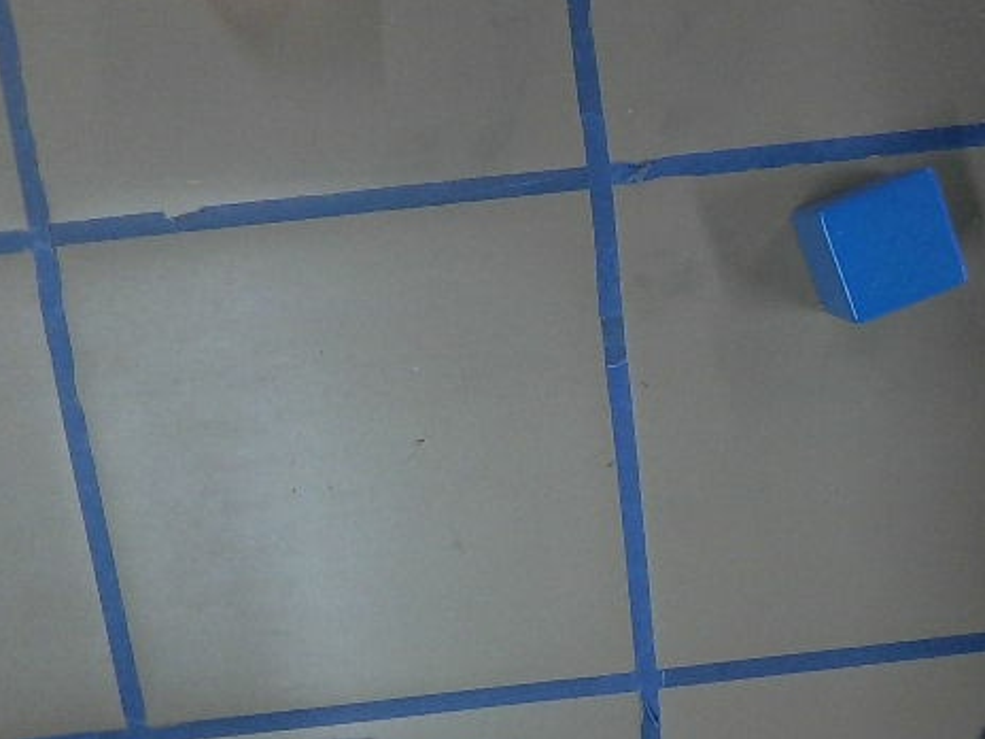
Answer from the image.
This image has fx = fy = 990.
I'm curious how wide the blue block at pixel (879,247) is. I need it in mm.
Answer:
59 mm
